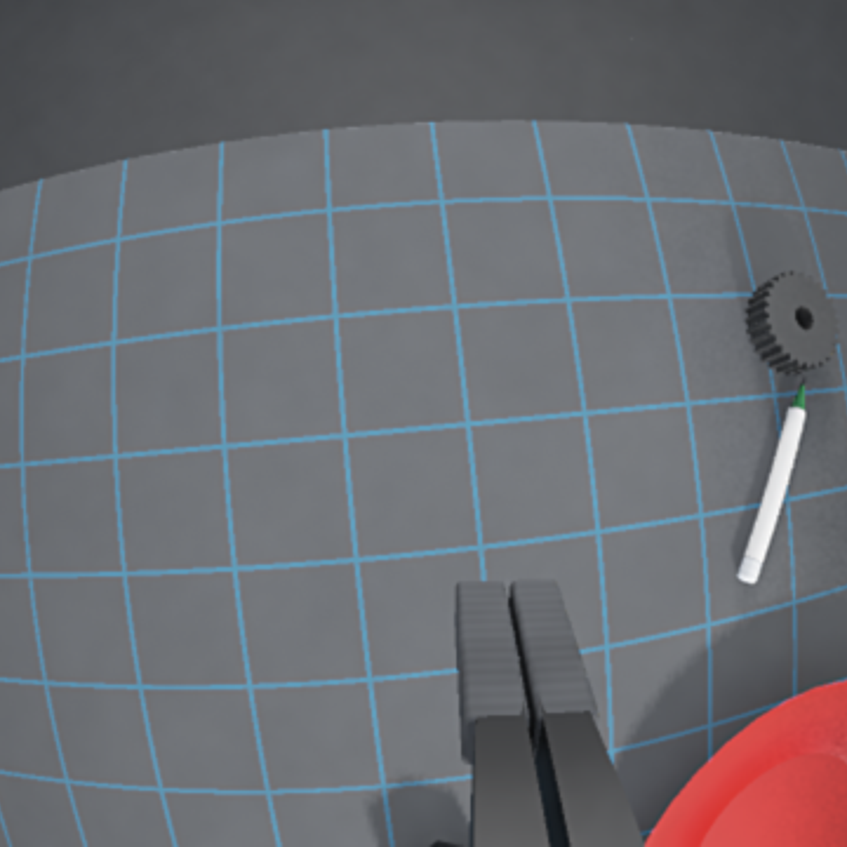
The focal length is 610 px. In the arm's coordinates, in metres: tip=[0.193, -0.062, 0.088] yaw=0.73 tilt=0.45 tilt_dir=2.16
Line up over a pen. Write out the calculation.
Pen: at (775, 488)
Where the gripper would land: (451, 555)
Error right in the picture: about 0.133 m
Error up in the picture: about 0.021 m
Picture right, in the arm's axes = (cos(yaw), sin(yaw)) = (cos(0.73), sin(0.73)) = (0.745, 0.667)
Picture up, in the arm's axes = (-sin(yaw), cos(yaw)) = (-0.667, 0.745)
Move = error right * picture right + error up * picture up = 0.133 * (0.745, 0.667) + 0.021 * (-0.667, 0.745) = (0.085, 0.104) m
New position = tip + move = (0.193, -0.062) + (0.085, 0.104) = (0.278, 0.042) m
Distance to move = sqrt(0.085^2 + 0.104^2) = 0.134 m
Lined up before the move (within 0.02 m)? 0.134 >= 0.02, so no
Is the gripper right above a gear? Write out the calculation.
Gear: at (779, 325)
Where the gripper would land: (451, 555)
Error right in the picture: about 0.135 m
Error up in the picture: about 0.087 m
Picture right, in the arm's axes = (cos(yaw), sin(yaw)) = (cos(0.73), sin(0.73)) = (0.745, 0.667)
Picture up, in the arm's axes = (-sin(yaw), cos(yaw)) = (-0.667, 0.745)
Move = error right * picture right + error up * picture up = 0.135 * (0.745, 0.667) + 0.087 * (-0.667, 0.745) = (0.043, 0.155) m
New position = tip + move = (0.193, -0.062) + (0.043, 0.155) = (0.236, 0.093) m
Distance to move = sqrt(0.043^2 + 0.155^2) = 0.161 m
Lined up (within 0.02 m)? 0.161 >= 0.02, so no
